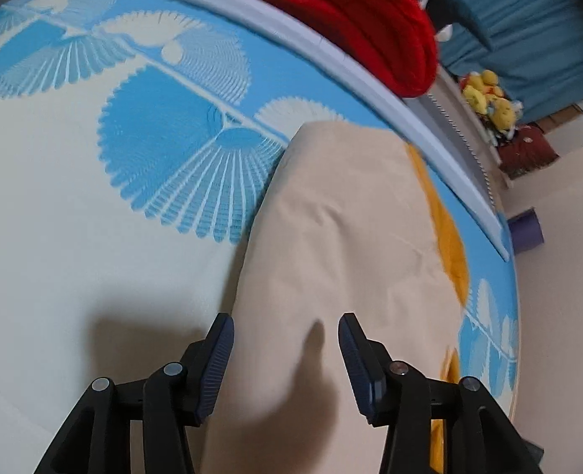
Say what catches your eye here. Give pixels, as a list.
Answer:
- bed (58, 227)
- red blanket (364, 18)

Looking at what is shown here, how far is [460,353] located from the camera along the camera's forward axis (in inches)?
14.87

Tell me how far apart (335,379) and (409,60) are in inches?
24.94

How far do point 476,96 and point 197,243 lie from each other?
127.1 centimetres

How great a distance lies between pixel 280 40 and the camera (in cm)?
36.6

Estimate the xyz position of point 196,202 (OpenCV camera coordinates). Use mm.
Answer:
(-78, -29, 201)

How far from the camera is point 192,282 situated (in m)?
0.177

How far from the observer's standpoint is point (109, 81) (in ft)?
0.596

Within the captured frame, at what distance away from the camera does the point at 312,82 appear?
374 mm

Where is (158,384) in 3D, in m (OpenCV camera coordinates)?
(-0.040, 0.044, 0.061)

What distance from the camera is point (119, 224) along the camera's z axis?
160 millimetres

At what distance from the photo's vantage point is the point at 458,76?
1199 mm

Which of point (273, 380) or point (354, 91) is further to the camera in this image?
point (354, 91)

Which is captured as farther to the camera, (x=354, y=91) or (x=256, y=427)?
(x=354, y=91)

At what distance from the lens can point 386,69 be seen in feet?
1.637

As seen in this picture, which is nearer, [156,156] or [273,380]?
[273,380]

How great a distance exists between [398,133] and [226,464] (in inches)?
23.50

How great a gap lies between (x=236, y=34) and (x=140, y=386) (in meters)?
0.462
